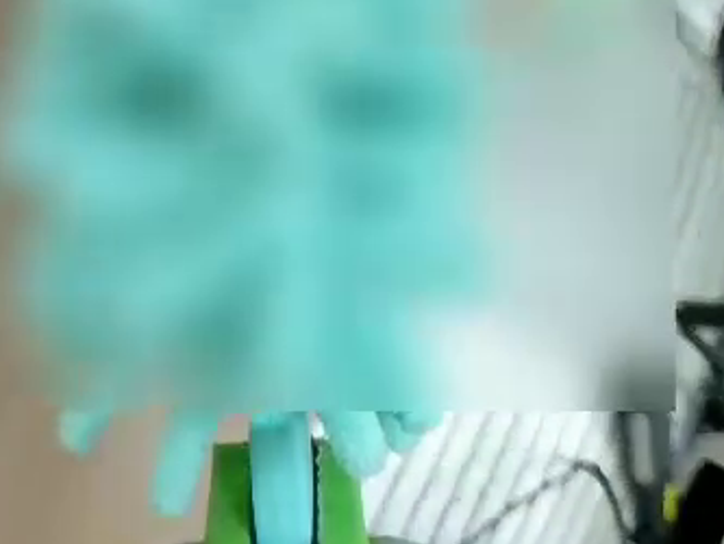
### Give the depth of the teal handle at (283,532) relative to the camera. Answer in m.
Somewhere near 0.12 m.

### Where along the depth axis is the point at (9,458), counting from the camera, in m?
I'd estimate 0.31 m.

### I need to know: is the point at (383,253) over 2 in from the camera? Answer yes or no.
yes

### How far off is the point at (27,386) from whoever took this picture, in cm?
Depth: 31 cm.

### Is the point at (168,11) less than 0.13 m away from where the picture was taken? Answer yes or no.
yes

